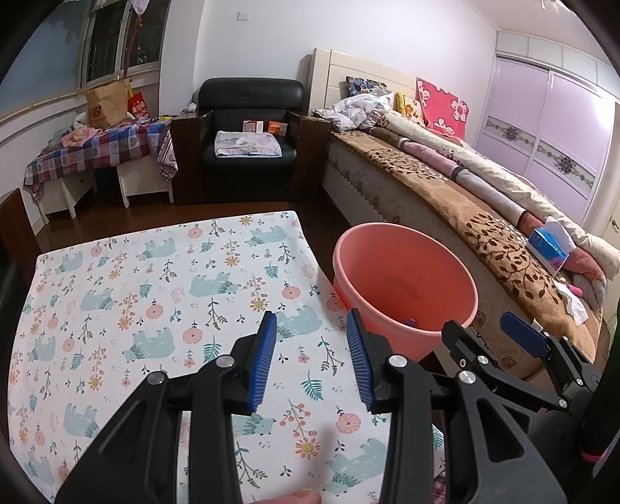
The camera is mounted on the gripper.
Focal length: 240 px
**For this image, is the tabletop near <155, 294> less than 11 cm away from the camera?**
No.

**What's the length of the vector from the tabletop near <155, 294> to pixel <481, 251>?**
Approximately 66.6 cm.

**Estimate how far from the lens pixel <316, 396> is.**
Approximately 19.4 cm.

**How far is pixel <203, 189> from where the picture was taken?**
Approximately 125.6 cm.

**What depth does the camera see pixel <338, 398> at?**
Approximately 19.4 cm.

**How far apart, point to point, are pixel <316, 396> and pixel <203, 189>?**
Approximately 133.9 cm.

